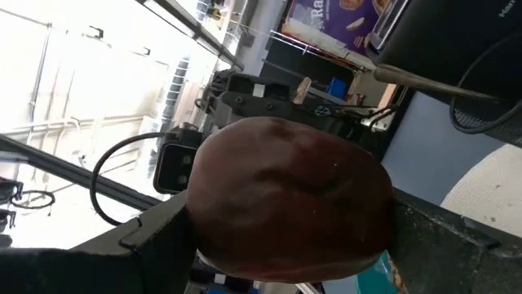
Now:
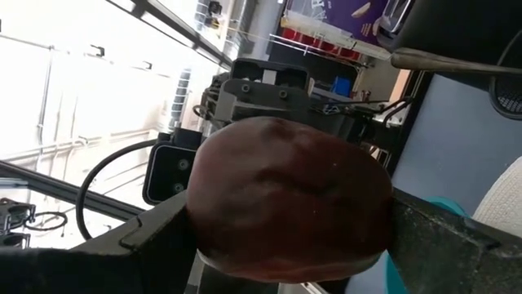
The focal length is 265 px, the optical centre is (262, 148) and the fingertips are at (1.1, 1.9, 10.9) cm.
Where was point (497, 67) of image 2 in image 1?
[457, 88]
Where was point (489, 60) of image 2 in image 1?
[453, 81]
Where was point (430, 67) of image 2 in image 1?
[405, 82]
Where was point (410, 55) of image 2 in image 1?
[390, 70]
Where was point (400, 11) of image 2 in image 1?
[385, 32]
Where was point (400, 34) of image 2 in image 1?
[383, 52]
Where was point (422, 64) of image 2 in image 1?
[399, 80]
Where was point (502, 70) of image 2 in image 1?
[460, 91]
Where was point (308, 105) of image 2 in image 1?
[300, 107]
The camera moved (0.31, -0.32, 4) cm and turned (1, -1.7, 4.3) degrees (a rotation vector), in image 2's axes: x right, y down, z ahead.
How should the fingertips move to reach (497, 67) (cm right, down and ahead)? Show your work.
In image 1: (457, 88)
Lens distortion: small
Corrected for the turn = (457, 88) rotated by (-1, 1.7, -4.3) degrees = (463, 77)
Disparity in x = 463 − 497 = -34 px
Pixels from centre = 463 − 262 = 201 px
Depth = (focal length × move right − pixels from centre × move ahead) / disparity = (265 × 0.31 − 201 × 4) / (-34) = (82.15 − 804) / (-34) = -721.85 / (-34) = 21.2 cm
Right of the camera ≈ 19.0 cm
Down from the camera ≈ -6.6 cm
Offset = (right, down, depth) − fingertips = (19.0, -6.6, 21.2) − (1.1, 1.9, 10.9) = (17.9, -8.5, 10.3) cm
Between the fingers? no
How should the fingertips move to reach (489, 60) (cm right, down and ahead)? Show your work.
In image 1: (453, 81)
Lens distortion: small
Corrected for the turn = (453, 81) rotated by (-1, 1.7, -4.3) degrees = (459, 70)
Disparity in x = 459 − 489 = -30 px
Pixels from centre = 459 − 262 = 197 px
Depth = (focal length × move right − pixels from centre × move ahead) / disparity = (265 × 0.31 − 197 × 4) / (-30) = (82.15 − 788) / (-30) = -705.85 / (-30) = 23.5 cm
Right of the camera ≈ 20.4 cm
Down from the camera ≈ -8.0 cm
Offset = (right, down, depth) − fingertips = (20.4, -8.0, 23.5) − (1.1, 1.9, 10.9) = (19.3, -9.9, 12.6) cm
Between the fingers? no
